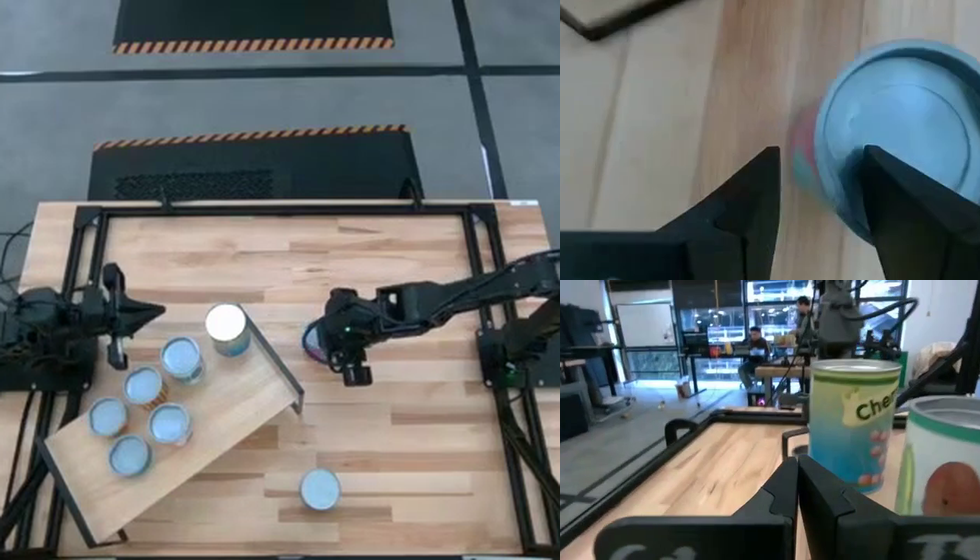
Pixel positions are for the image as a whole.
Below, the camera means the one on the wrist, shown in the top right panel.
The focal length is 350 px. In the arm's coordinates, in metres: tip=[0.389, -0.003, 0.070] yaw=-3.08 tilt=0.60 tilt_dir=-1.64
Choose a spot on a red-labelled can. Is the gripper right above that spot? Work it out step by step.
Red-labelled can: at (915, 139)
Where the gripper would land: (826, 161)
Offset right in the picture ≈ 0.029 m
Offset up in the picture ≈ 0.007 m
Picture right, in the arm's axes = (cos(yaw), sin(yaw)) = (cos(-3.08), sin(-3.08)) = (-0.998, -0.062)
Picture up, in the arm's axes = (-sin(yaw), cos(yaw)) = (0.062, -0.998)
Move = offset right * picture right + offset up * picture up = 0.029 * (-0.998, -0.062) + 0.007 * (0.062, -0.998) = (-0.029, -0.009) m
Target = tip + move = (0.389, -0.003) + (-0.029, -0.009) = (0.360, -0.012) m
Length of the move = sqrt((-0.029)^2 + (-0.009)^2) = 0.030 m
Lined up (within 0.02 m)? 0.030 >= 0.02, so no
